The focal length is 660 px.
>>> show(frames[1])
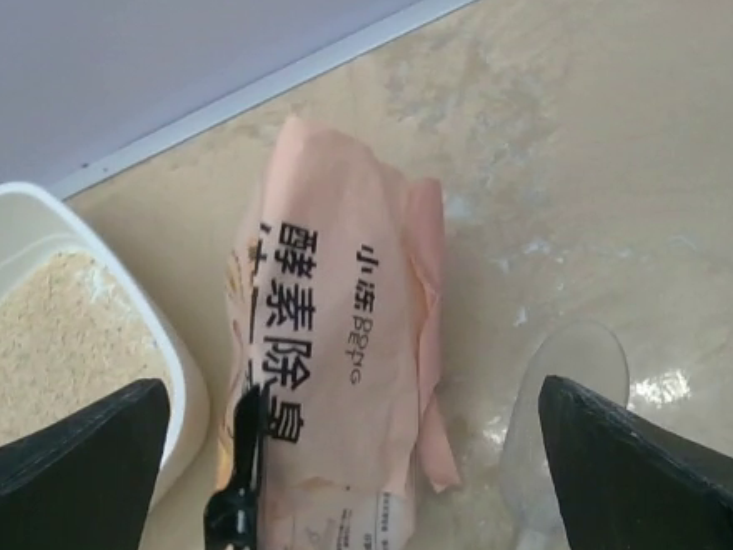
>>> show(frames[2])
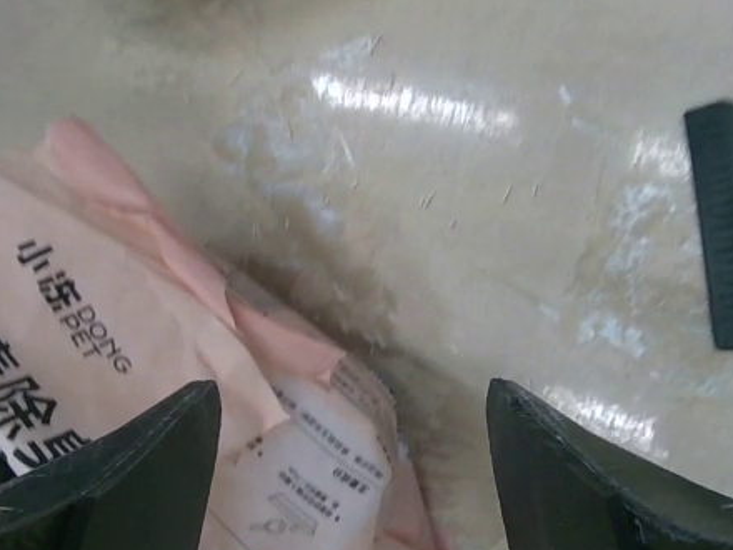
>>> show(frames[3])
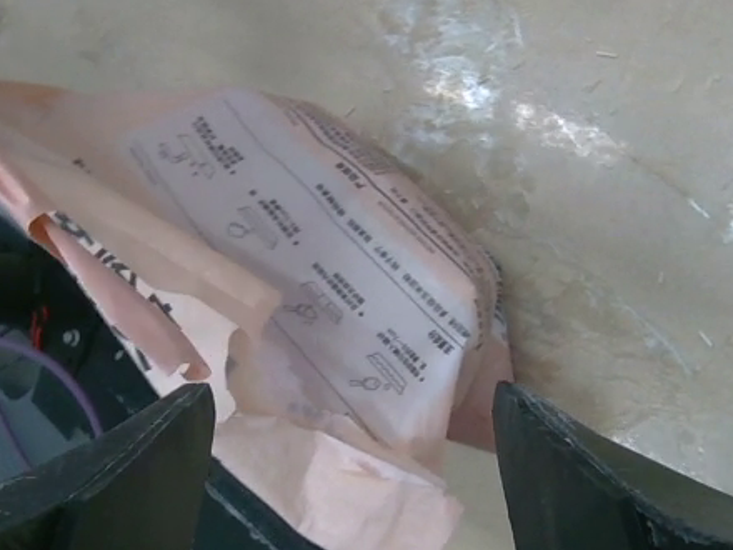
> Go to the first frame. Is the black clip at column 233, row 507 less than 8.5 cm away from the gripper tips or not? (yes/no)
No
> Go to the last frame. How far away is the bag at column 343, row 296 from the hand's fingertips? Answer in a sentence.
The separation between the fingertips and the bag at column 343, row 296 measures 12.3 cm.
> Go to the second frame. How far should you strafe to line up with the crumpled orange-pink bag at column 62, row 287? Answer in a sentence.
Laterally, the crumpled orange-pink bag at column 62, row 287 lies away from the gripper tips by 11.7 cm left.
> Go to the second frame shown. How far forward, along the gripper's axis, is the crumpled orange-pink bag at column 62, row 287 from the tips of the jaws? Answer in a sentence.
Moving straight along its axis, the tool tip reaches the level of the crumpled orange-pink bag at column 62, row 287 after 9.4 cm.
